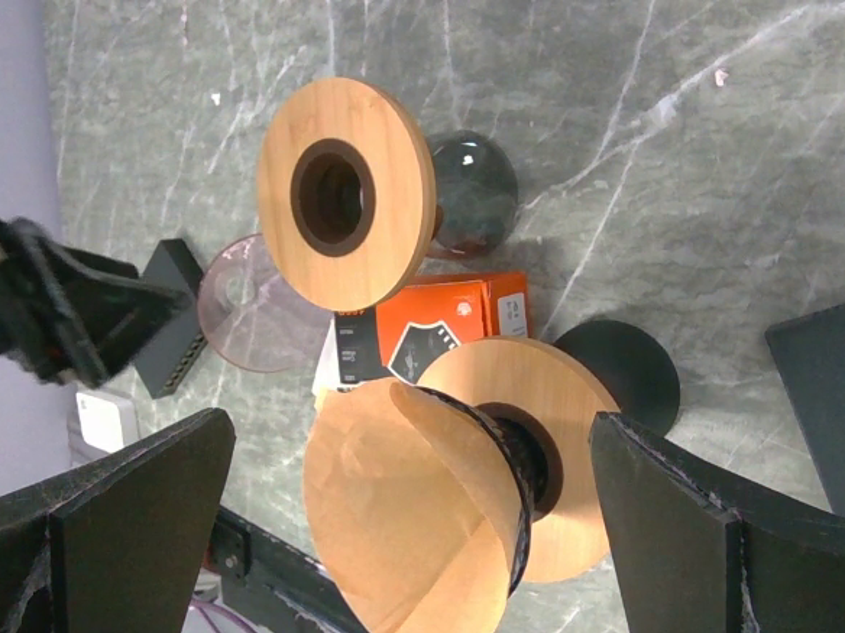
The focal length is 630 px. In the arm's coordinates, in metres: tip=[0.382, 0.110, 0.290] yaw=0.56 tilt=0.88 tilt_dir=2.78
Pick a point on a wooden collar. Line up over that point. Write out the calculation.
Wooden collar: pixel (570, 477)
Going straight down, the gripper lands at: (707, 296)
Error right in the image ≈ -0.017 m
Error up in the image ≈ -0.067 m
Image right, in the arm's axes = (cos(yaw), sin(yaw)) = (cos(0.56), sin(0.56)) = (0.847, 0.531)
Image up, in the arm's axes = (-sin(yaw), cos(yaw)) = (-0.531, 0.847)
Move = error right × image right + error up × image up = -0.017 × (0.847, 0.531) + (-0.067) × (-0.531, 0.847) = (0.021, -0.066) m
Target = tip + move = (0.382, 0.110) + (0.021, -0.066) = (0.403, 0.044) m
Length of the move = √(0.021² + (-0.066)²) = 0.069 m
Lined up already (within 0.02 m)? 0.069 ≥ 0.02, so no
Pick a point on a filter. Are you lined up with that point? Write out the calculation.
Filter: pixel (420, 535)
Going straight down, the gripper lands at: (707, 296)
Error right in the image ≈ -0.068 m
Error up in the image ≈ -0.091 m
Image right, in the arm's axes = (cos(yaw), sin(yaw)) = (cos(0.56), sin(0.56)) = (0.847, 0.531)
Image up, in the arm's axes = (-sin(yaw), cos(yaw)) = (-0.531, 0.847)
Move = error right × image right + error up × image up = -0.068 × (0.847, 0.531) + (-0.091) × (-0.531, 0.847) = (-0.009, -0.113) m
Target = tip + move = (0.382, 0.110) + (-0.009, -0.113) = (0.373, -0.003) m
Length of the move = √((-0.009)² + (-0.113)²) = 0.113 m
Lined up (within 0.02 m)? 0.113 ≥ 0.02, so no
